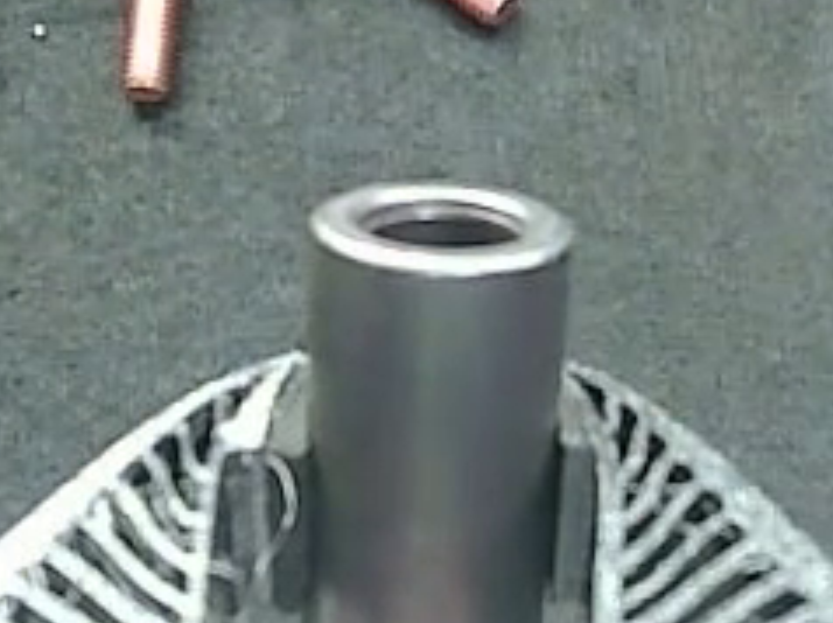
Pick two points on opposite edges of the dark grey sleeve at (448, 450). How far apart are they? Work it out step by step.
Real span ≈ 1.9 cm
Endpoints: (309, 446), (558, 454)
Span in pixels = √((558 − 309)² + (454 − 446)²) = 249 px
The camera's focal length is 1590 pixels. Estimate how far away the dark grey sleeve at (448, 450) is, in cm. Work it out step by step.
Depth = focal length × real span / span in pixels = 1590 × 1.9 / 249 = 12.1 cm
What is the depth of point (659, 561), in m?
0.108
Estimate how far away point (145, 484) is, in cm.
11.5
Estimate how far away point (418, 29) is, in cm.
31.1
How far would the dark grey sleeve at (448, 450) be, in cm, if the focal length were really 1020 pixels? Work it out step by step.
Depth = focal length × real span / span in pixels = 1020 × 1.9 / 249 = 7.8 cm
